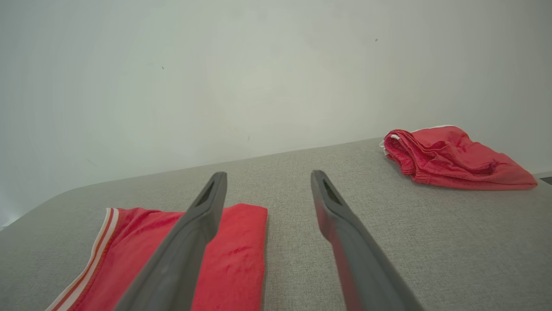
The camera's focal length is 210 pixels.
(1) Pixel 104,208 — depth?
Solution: About 37.5 centimeters.
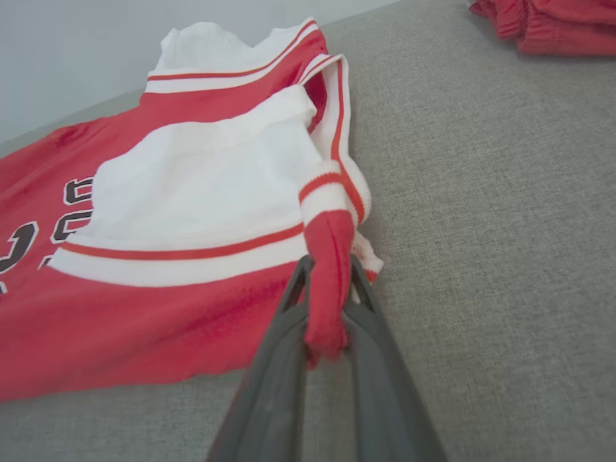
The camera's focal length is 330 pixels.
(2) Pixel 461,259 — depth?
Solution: About 12.4 centimeters.
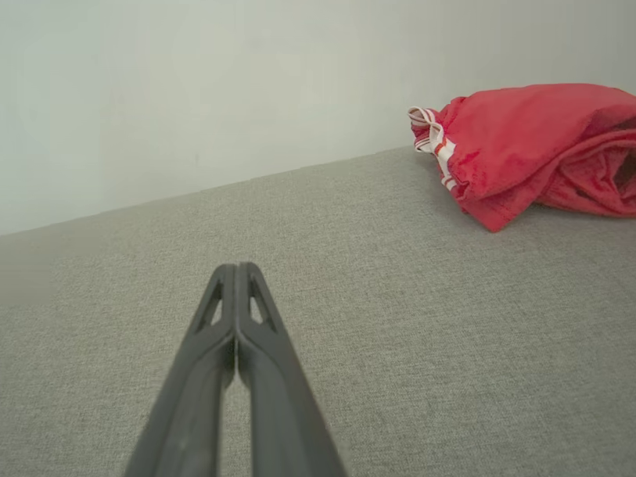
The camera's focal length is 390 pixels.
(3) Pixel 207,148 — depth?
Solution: About 59.8 centimeters.
